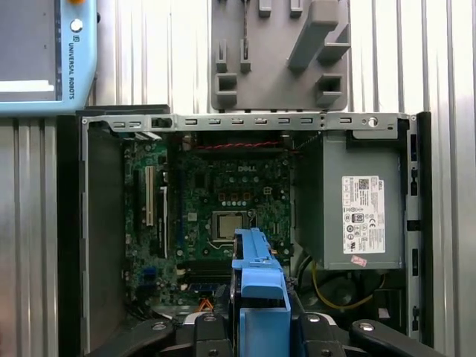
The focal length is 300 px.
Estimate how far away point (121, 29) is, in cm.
44.9
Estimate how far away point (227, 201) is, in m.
0.431
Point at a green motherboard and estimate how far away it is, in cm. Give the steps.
Location: (187, 204)
Opposite edges: (126, 223), (291, 223)
Span in the image = 291 - 126 = 165 px
Actual span ≈ 24.3 cm
Depth = focal length · actual span / span in the image = 300 · 24.3 / 165 = 44.2 cm
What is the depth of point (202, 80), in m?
0.446
